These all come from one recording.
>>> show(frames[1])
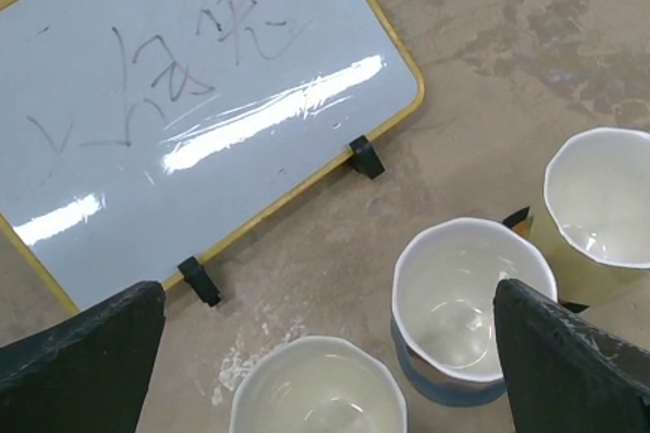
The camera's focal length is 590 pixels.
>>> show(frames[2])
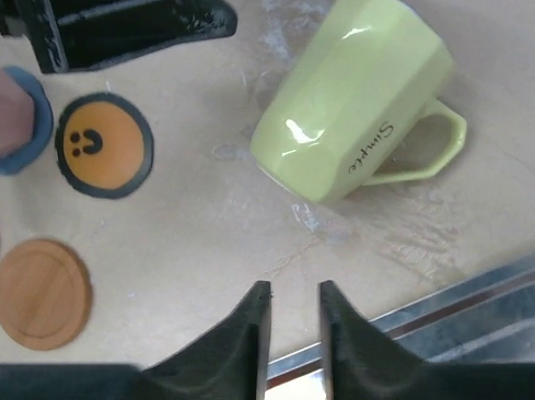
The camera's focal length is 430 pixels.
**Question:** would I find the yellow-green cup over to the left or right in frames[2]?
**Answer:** right

